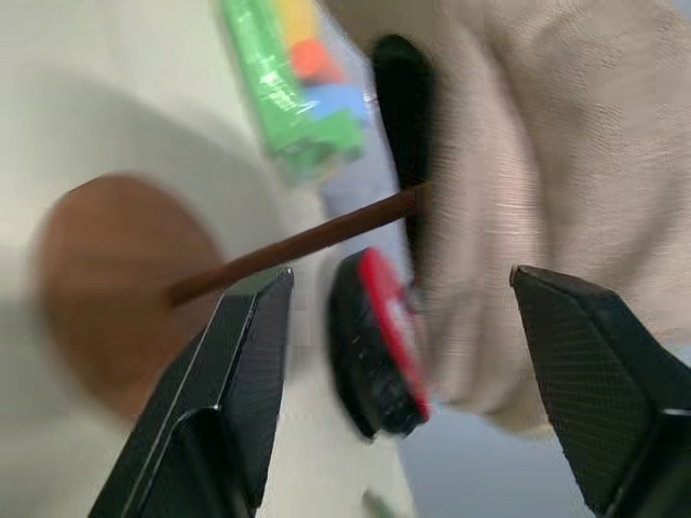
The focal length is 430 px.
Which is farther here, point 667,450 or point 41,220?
point 41,220

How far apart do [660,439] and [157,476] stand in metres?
0.068

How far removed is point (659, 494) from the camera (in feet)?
0.203

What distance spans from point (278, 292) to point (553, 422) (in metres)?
0.062

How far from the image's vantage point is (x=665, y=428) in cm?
5.7

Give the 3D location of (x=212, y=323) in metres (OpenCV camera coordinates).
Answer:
(-0.022, 0.011, 0.072)

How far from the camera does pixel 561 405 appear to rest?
0.081m

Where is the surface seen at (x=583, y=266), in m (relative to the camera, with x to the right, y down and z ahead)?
(0.067, 0.002, 0.117)

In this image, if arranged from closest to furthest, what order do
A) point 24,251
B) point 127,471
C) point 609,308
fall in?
point 127,471
point 609,308
point 24,251

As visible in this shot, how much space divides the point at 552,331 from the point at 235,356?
0.062m

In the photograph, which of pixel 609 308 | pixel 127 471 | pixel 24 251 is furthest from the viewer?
pixel 24 251

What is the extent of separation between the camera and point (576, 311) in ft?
0.248

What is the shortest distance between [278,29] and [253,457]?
1.519ft

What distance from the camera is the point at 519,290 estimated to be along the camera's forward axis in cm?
10.2

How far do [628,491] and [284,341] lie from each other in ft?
0.213

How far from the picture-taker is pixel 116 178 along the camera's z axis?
21.1 cm

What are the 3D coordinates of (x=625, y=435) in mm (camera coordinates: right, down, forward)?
(43, 26, 63)

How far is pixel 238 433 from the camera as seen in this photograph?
64 mm

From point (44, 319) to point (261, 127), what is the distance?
1.039 ft

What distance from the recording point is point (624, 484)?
64 mm

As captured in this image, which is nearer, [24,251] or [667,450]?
[667,450]

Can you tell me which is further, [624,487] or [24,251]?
[24,251]

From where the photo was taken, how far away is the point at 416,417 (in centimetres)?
41.6
